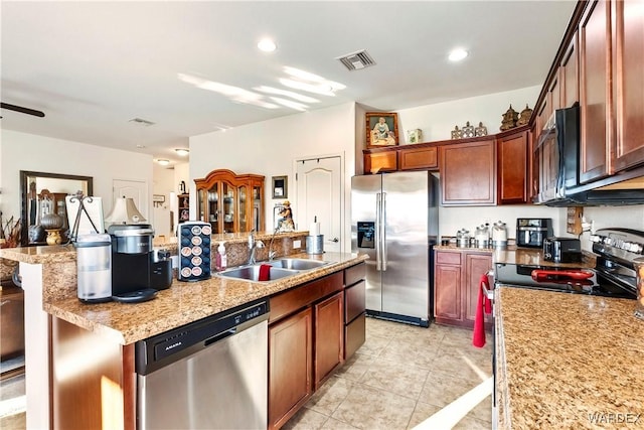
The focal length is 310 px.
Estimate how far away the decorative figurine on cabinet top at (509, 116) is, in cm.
352.7
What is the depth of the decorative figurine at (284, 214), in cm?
307.2
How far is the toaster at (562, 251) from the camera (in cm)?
253.9
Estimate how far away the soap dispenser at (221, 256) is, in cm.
212.9
